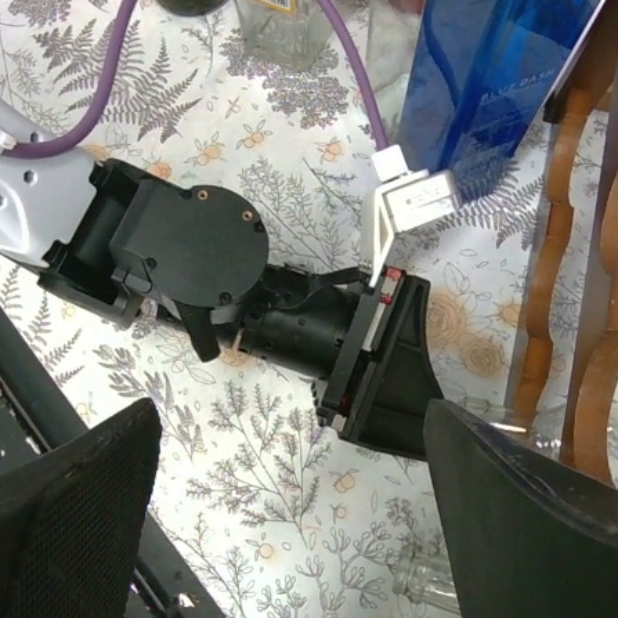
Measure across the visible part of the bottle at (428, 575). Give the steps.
Real span ≈ 2.8 cm
Edges: (419, 603), (435, 557)
Span in pixels = sqrt((435 - 419)^2 + (603 - 557)^2) = 49 px
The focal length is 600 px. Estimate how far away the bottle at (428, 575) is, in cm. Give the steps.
Distance from the camera = focal length * real span / span in pixels = 600 * 2.8 / 49 = 34.3 cm
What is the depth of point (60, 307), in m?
0.437
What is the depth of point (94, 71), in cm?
48.7
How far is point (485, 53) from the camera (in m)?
0.281
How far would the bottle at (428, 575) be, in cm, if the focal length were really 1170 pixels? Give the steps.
Distance from the camera = focal length * real span / span in pixels = 1170 * 2.8 / 49 = 66.9 cm
